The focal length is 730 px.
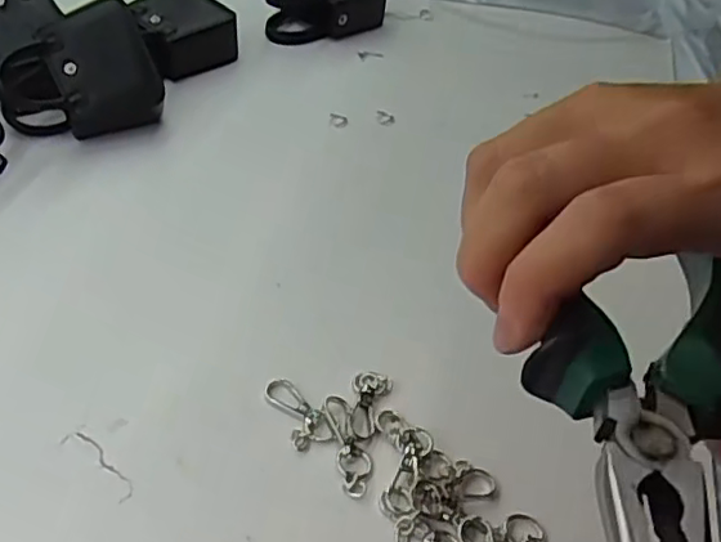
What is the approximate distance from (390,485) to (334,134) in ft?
0.89

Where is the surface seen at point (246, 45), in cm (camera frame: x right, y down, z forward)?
(-8.7, -17.0, 54.3)

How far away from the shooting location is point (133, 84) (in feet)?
1.46

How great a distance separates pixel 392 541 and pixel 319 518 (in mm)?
30

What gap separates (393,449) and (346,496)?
0.03m

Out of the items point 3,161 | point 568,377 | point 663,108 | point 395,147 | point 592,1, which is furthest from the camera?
point 592,1

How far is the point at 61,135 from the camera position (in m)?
0.46

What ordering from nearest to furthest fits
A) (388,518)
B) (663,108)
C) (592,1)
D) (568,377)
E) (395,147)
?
1. (568,377)
2. (663,108)
3. (388,518)
4. (395,147)
5. (592,1)

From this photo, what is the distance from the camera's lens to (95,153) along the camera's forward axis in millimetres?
463

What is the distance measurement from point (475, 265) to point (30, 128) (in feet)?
1.19

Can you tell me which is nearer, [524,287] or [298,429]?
[524,287]

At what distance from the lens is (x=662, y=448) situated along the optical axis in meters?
0.16

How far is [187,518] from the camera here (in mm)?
286

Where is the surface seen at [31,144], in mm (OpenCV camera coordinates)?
(-211, -81, 449)

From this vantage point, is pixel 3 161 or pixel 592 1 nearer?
pixel 3 161

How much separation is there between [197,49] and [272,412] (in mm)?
300

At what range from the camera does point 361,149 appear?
1.658 feet

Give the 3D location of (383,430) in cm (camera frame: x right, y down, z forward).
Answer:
(0.9, 7.0, 32.0)

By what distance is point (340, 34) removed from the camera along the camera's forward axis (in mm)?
579

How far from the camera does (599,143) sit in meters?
0.20

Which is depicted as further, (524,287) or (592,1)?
(592,1)

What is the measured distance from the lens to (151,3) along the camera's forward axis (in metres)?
0.53

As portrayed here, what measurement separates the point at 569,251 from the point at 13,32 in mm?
437
